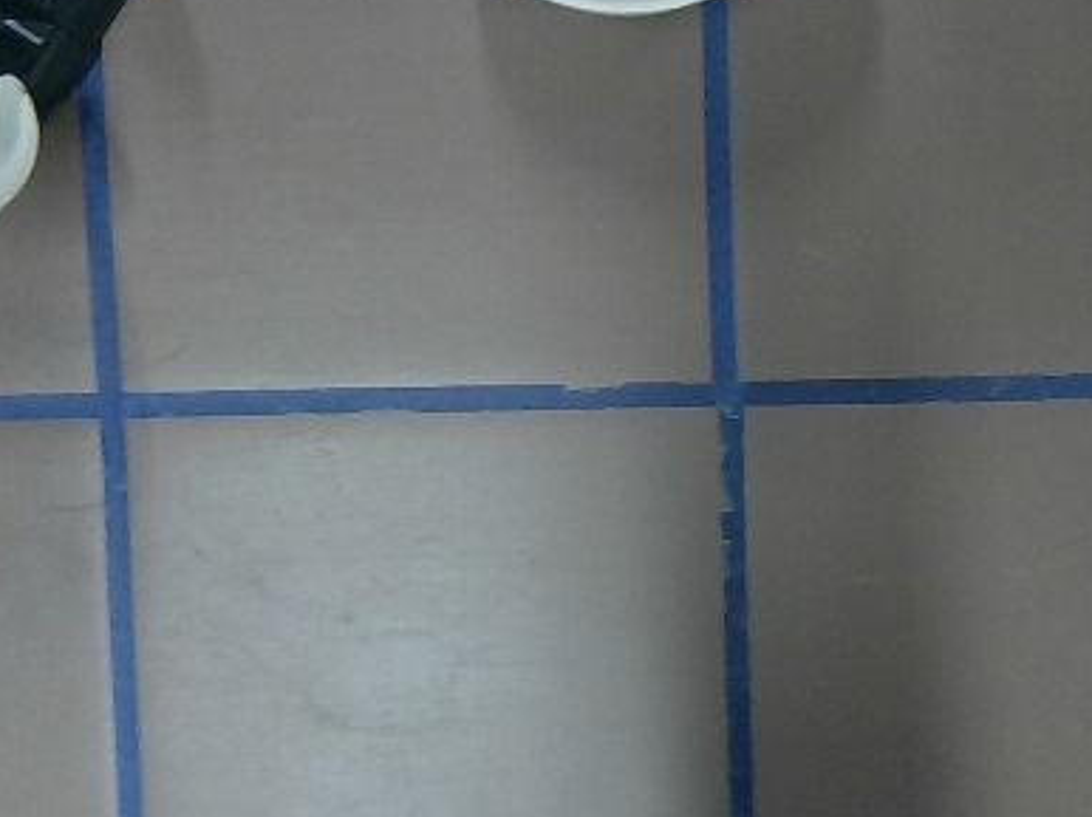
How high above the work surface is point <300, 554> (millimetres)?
0mm
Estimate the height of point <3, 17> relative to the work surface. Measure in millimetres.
24mm
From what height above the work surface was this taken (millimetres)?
508mm
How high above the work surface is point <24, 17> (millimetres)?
19mm
